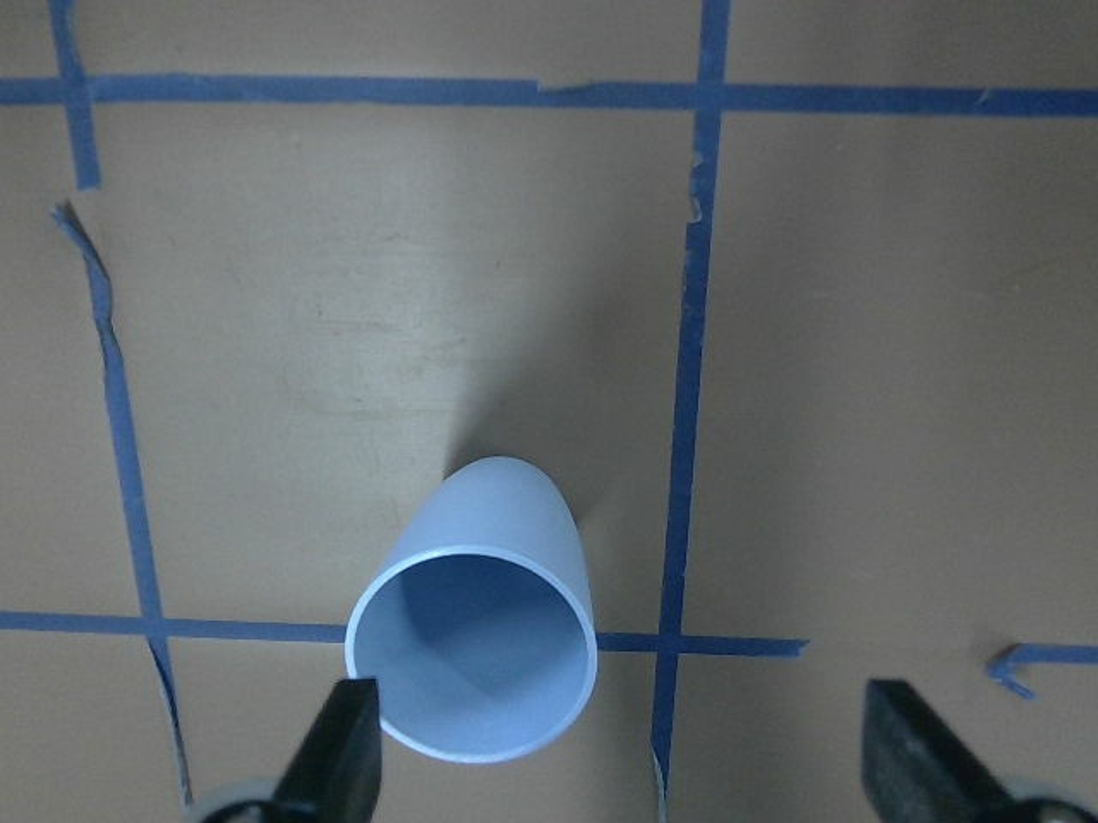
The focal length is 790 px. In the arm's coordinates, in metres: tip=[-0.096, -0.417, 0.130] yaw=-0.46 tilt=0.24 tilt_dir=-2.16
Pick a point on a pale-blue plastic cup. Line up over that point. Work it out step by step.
Pale-blue plastic cup: at (470, 626)
Going straight down, the gripper lands at: (597, 430)
Offset right in the picture: about -0.048 m
Offset up in the picture: about -0.072 m
Picture right, in the arm's axes = (cos(yaw), sin(yaw)) = (cos(-0.46), sin(-0.46)) = (0.896, -0.444)
Picture up, in the arm's axes = (-sin(yaw), cos(yaw)) = (0.444, 0.896)
Move = offset right * picture right + offset up * picture up = -0.048 * (0.896, -0.444) + (-0.072) * (0.444, 0.896) = (-0.075, -0.043) m
Goal = tip + move = (-0.096, -0.417) + (-0.075, -0.043) = (-0.171, -0.460) m
Distance to move = sqrt((-0.075)^2 + (-0.043)^2) = 0.086 m
Lined up before the move (within 0.02 m)? 0.086 >= 0.02, so no
